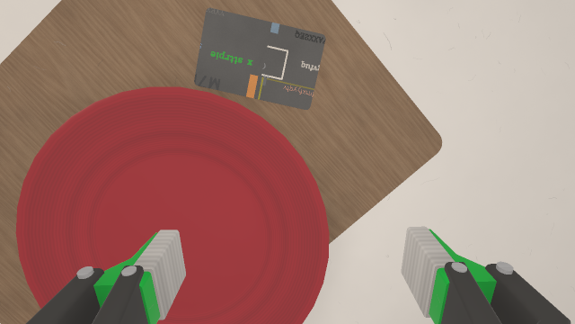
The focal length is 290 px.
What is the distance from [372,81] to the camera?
20.8 centimetres

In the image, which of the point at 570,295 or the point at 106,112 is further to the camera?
the point at 570,295

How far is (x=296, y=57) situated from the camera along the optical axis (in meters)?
0.204

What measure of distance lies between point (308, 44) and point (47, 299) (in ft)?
0.877

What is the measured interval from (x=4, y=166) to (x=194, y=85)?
156mm

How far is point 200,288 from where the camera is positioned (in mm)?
225

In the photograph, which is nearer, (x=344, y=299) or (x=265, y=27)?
(x=265, y=27)

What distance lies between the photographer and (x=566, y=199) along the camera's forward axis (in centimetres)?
22.3

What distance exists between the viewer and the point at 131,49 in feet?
0.665

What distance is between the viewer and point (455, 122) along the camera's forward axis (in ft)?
0.700

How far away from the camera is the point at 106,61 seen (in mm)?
204

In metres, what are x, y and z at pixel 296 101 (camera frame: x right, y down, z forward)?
(0.007, -0.044, 0.208)

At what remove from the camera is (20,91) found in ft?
0.676

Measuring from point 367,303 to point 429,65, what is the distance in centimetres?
19.1

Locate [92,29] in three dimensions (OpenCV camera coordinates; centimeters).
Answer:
(-13.7, -9.3, 20.1)

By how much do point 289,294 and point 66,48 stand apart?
9.49 inches

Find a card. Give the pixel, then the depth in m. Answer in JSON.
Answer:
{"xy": [259, 58], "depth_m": 0.204}

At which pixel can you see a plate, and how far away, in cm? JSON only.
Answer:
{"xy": [186, 186], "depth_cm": 21.3}
